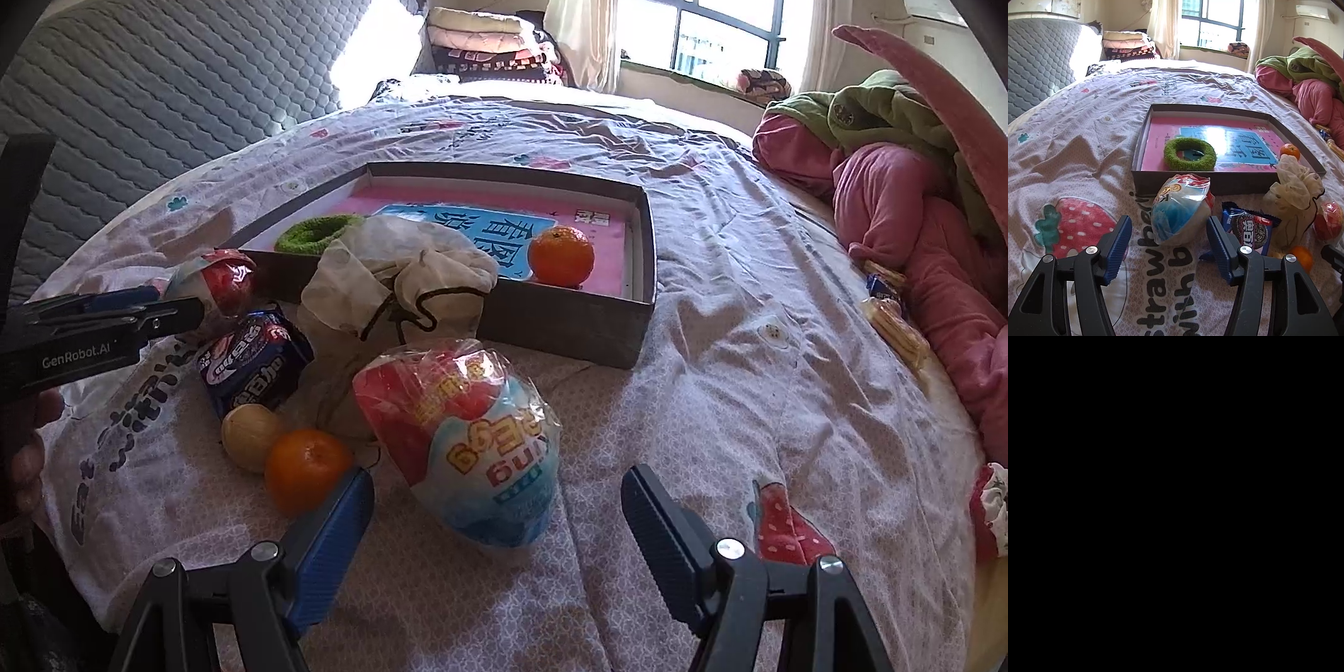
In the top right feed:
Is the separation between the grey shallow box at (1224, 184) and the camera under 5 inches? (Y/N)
N

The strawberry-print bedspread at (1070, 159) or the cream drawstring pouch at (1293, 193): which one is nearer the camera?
Between the strawberry-print bedspread at (1070, 159) and the cream drawstring pouch at (1293, 193), the lens is nearest to the cream drawstring pouch.

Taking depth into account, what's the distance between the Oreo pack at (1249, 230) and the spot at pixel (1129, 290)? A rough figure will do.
A string stretched from the Oreo pack at (1249, 230) to the spot at pixel (1129, 290) would measure 5 inches.

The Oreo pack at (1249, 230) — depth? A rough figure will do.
The depth at the Oreo pack at (1249, 230) is 5 inches.

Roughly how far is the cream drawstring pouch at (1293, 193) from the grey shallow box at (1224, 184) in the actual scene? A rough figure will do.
Taking depth into account, the cream drawstring pouch at (1293, 193) and the grey shallow box at (1224, 184) are 3 inches apart.

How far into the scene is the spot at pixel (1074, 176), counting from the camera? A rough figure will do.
From where the picture was taken, the spot at pixel (1074, 176) is about 8 inches away.

